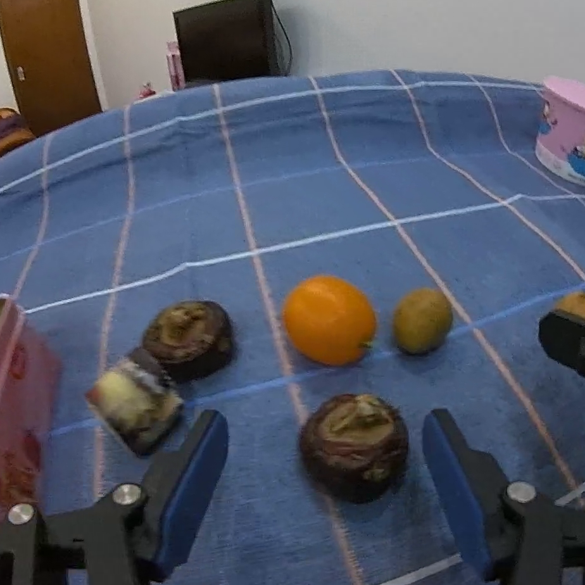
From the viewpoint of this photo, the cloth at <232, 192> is 27 centimetres away.
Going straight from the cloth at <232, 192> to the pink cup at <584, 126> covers 31 centimetres.
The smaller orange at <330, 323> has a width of 4 centimetres.
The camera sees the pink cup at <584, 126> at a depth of 25 centimetres.
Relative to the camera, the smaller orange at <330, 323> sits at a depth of 15 centimetres.
